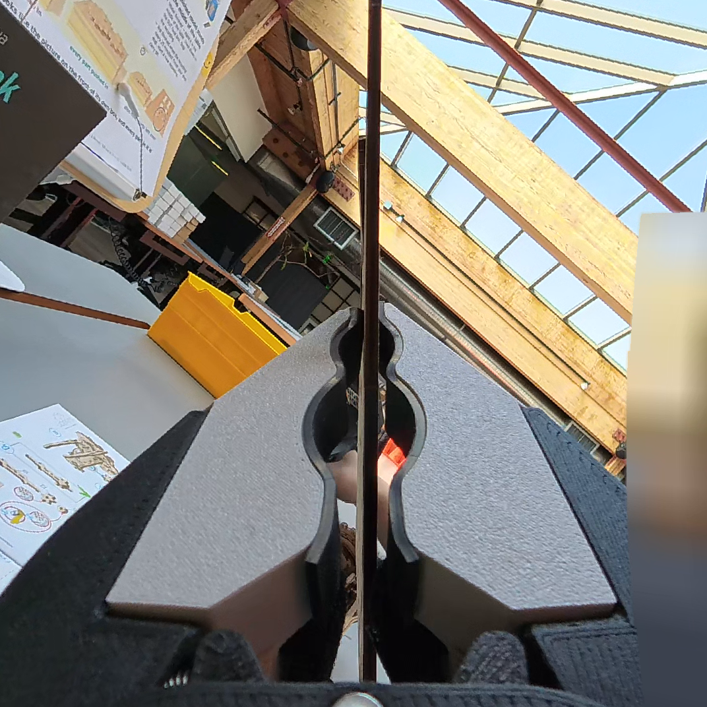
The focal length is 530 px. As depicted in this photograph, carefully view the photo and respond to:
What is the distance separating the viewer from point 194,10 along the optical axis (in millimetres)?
509

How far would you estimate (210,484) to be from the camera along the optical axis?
3.23 inches

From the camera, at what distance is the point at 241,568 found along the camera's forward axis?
0.227ft

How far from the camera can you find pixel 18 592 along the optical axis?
0.222ft

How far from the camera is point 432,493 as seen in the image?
79 mm

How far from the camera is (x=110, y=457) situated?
0.369m

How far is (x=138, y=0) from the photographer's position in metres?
0.436

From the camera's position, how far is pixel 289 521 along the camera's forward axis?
7.5 centimetres

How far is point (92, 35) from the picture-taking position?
404 mm

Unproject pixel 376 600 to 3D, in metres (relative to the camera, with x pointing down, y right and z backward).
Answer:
(0.063, 0.006, -0.133)
